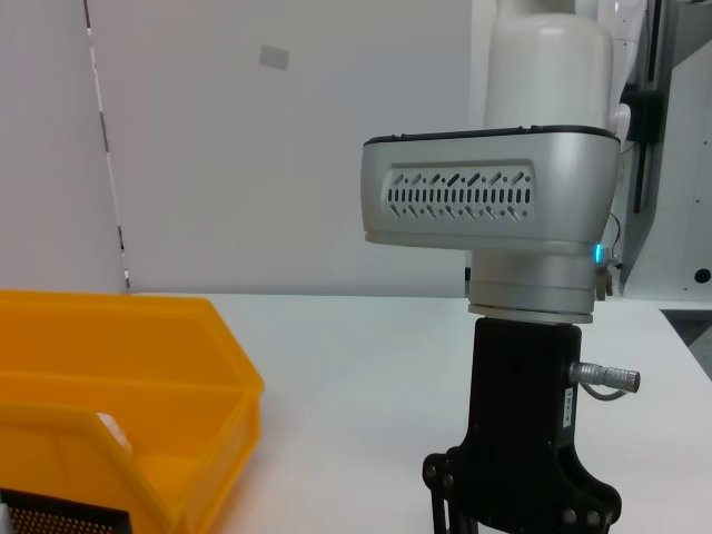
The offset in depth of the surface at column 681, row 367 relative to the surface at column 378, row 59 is -11.8 cm.
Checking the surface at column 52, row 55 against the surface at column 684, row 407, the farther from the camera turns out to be the surface at column 52, row 55.
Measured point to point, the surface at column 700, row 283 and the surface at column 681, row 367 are 157.5 cm apart.
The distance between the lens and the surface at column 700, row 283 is 197.7 cm.
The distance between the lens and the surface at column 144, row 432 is 47.4 cm.
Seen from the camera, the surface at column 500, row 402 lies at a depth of 28.1 cm.
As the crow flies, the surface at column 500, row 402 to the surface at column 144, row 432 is 28.7 cm.
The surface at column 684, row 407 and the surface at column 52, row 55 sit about 63.8 cm from each other.
